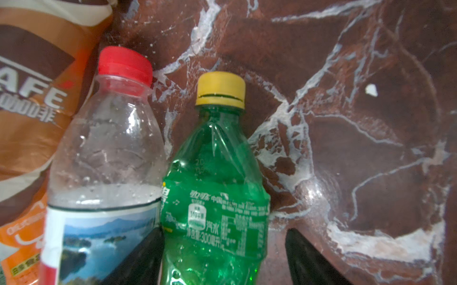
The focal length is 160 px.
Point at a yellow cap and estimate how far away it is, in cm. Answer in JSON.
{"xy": [221, 89], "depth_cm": 8.9}
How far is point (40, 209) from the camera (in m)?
0.107
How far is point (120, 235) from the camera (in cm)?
8.0
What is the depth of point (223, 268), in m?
0.082
